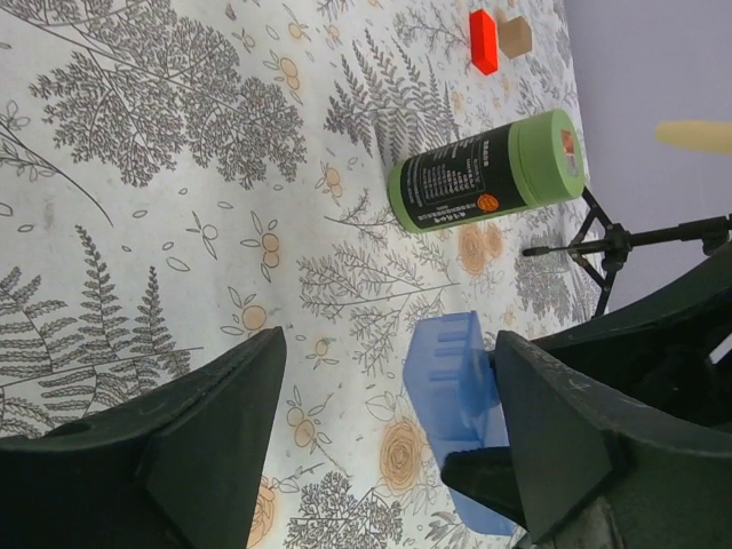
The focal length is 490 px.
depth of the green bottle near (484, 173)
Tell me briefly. It's roughly 26.6 centimetres from the lens.
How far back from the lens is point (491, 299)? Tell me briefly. About 39.8 centimetres.
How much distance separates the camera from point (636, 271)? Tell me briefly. Its depth is about 66.2 centimetres.
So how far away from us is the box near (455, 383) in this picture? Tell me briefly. About 14.9 centimetres.
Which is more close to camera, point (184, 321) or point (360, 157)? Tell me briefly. Closer: point (184, 321)
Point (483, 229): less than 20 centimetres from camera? no
